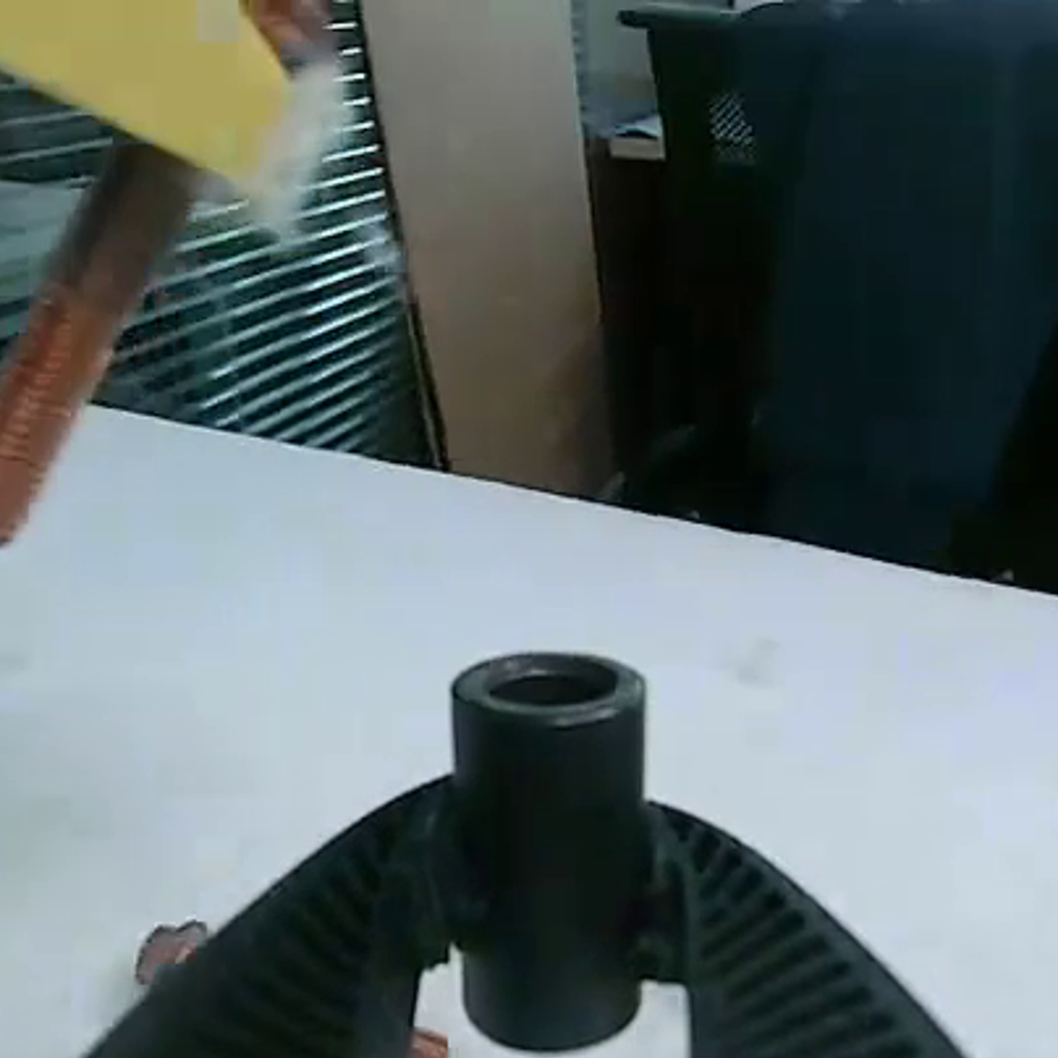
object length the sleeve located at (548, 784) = 4.2 cm
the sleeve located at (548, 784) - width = 2.0 cm
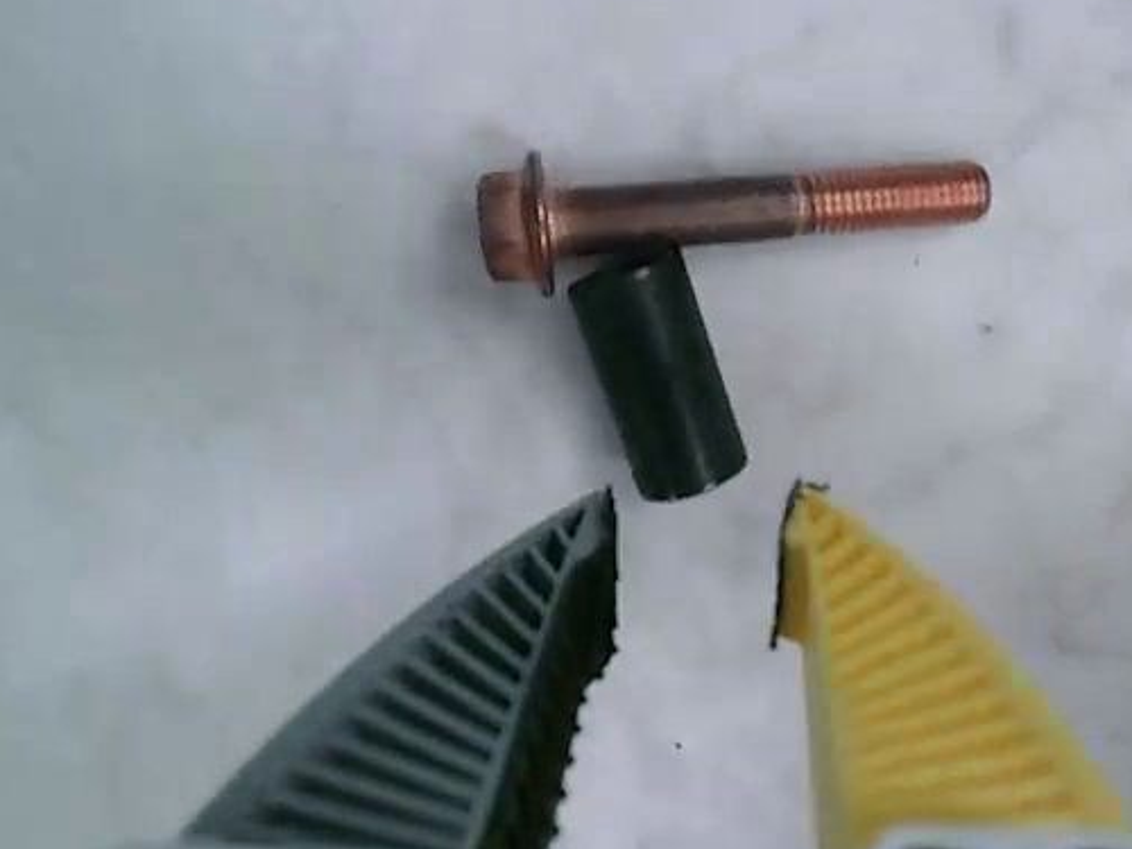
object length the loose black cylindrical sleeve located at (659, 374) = 3.8 cm
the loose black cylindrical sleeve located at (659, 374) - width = 1.7 cm
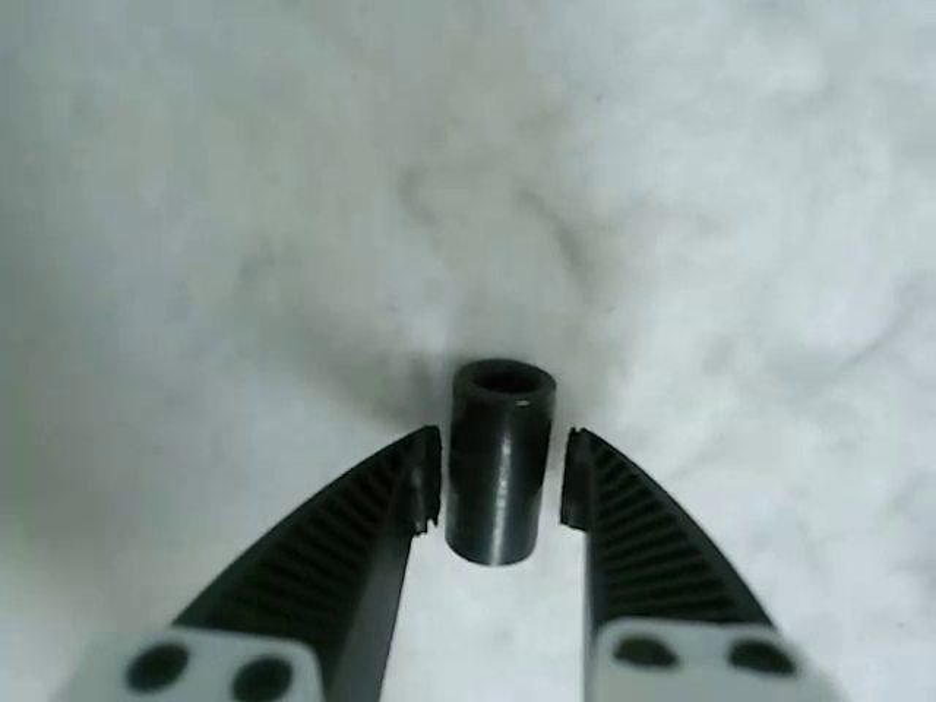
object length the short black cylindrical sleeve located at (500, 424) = 4.4 cm
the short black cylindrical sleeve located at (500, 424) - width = 2.0 cm
